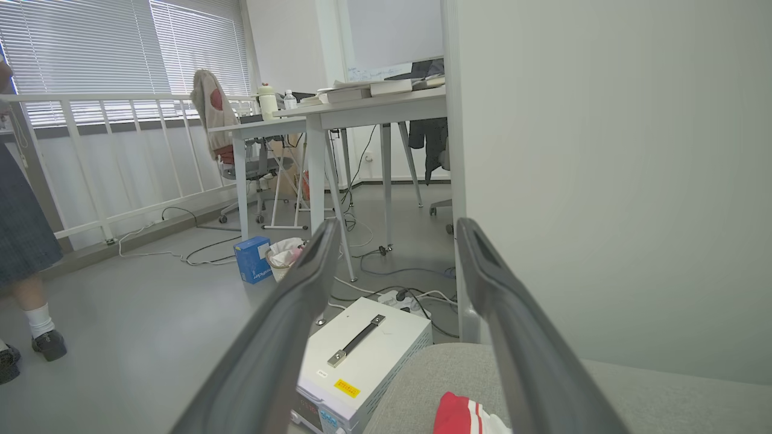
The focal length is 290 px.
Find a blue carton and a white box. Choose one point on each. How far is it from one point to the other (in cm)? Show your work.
Blue carton: at (252, 260), depth ≈ 143.5 cm
White box: at (362, 356), depth ≈ 69.7 cm
Difference across the image ≈ 60.4 cm
Depth difference = 143.5 - 69.7 = 73.8 cm
Total distance = √(difference across the image² + depth difference²) = √(60.4² + 73.8²) = 95.4 cm
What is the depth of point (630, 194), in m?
0.469
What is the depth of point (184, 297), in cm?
138.4
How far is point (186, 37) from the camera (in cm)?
237.8
